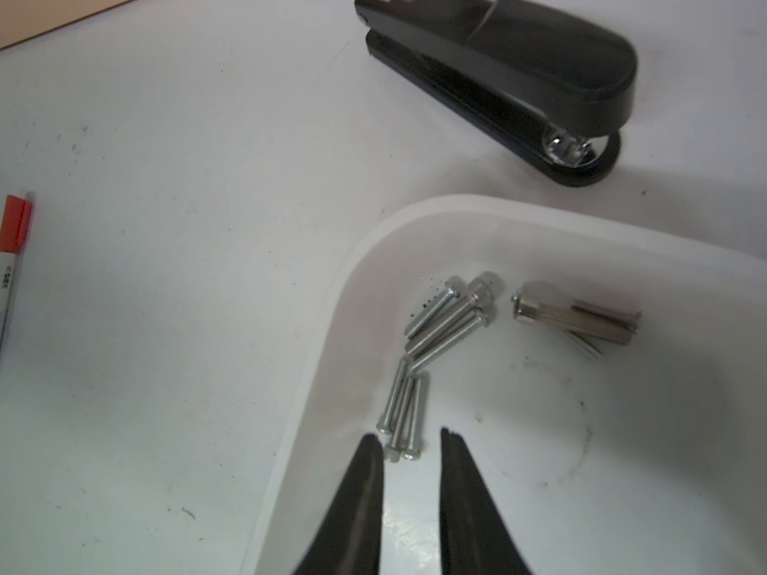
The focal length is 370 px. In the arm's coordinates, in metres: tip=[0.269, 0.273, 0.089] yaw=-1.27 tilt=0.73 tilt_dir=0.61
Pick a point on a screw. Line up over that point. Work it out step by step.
Screw: pixel (479, 295)
Spot straight below the gripper: (449, 402)
Offset right in the picture: about 0.016 m
Offset up in the picture: about 0.046 m
Picture right, in the arm's axes = (cos(yaw), sin(yaw)) = (cos(-1.27), sin(-1.27)) = (0.296, -0.955)
Picture up, in the arm's axes = (-sin(yaw), cos(yaw)) = (0.955, 0.296)
Move = offset right * picture right + offset up * picture up = 0.016 * (0.296, -0.955) + 0.046 * (0.955, 0.296) = (0.049, -0.002) m
Goal = tip + move = (0.269, 0.273) + (0.049, -0.002) = (0.318, 0.271) m
Length of the move = sqrt(0.049^2 + (-0.002)^2) = 0.049 m
Lined up before the move (within 0.02 m)? 0.049 >= 0.02, so no
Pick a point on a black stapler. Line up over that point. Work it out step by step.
Black stapler: pixel (534, 74)
Spot straight below the gripper: (449, 402)
Offset right in the picture: about 0.042 m
Offset up in the picture: about 0.116 m
Picture right, in the arm's axes = (cos(yaw), sin(yaw)) = (cos(-1.27), sin(-1.27)) = (0.296, -0.955)
Picture up, in the arm's axes = (-sin(yaw), cos(yaw)) = (0.955, 0.296)
Move = offset right * picture right + offset up * picture up = 0.042 * (0.296, -0.955) + 0.116 * (0.955, 0.296) = (0.123, -0.006) m
Goal = tip + move = (0.269, 0.273) + (0.123, -0.006) = (0.392, 0.267) m
Length of the move = sqrt(0.123^2 + (-0.006)^2) = 0.123 m
Lined up before the move (within 0.02 m)? 0.123 >= 0.02, so no
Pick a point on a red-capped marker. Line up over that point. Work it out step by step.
Red-capped marker: pixel (19, 208)
Spot straight below the gripper: (449, 402)
Offset right in the picture: about -0.322 m
Offset up in the picture: about 0.113 m
Picture right, in the arm's axes = (cos(yaw), sin(yaw)) = (cos(-1.27), sin(-1.27)) = (0.296, -0.955)
Picture up, in the arm's axes = (-sin(yaw), cos(yaw)) = (0.955, 0.296)
Move = offset right * picture right + offset up * picture up = -0.322 * (0.296, -0.955) + 0.113 * (0.955, 0.296) = (0.013, 0.341) m
Goal = tip + move = (0.269, 0.273) + (0.013, 0.341) = (0.282, 0.614) m
Length of the move = sqrt(0.013^2 + 0.341^2) = 0.341 m
Lined up before the move (within 0.02 m)? 0.341 >= 0.02, so no
